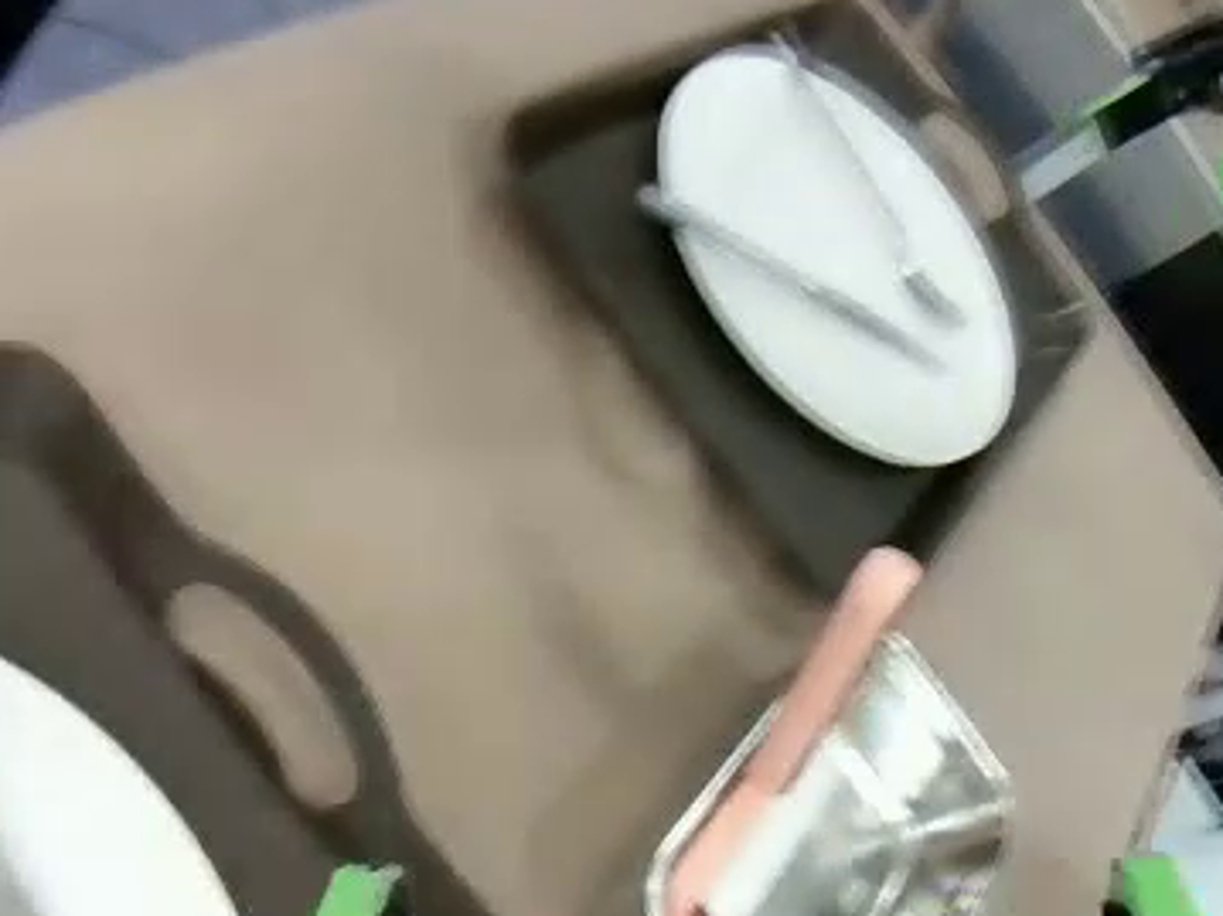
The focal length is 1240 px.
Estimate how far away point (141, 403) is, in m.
0.383
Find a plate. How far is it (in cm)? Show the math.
Pixel: (754, 154)
Edges: (697, 65), (973, 450)
Span in the image = sqrt((973 - 697)^2 + (450 - 65)^2) = 474 px
Actual span: about 25.2 cm
Depth = focal length * actual span / span in the image = 1240 * 25.2 / 474 = 65.9 cm
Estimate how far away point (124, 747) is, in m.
0.340
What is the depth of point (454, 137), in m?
0.521
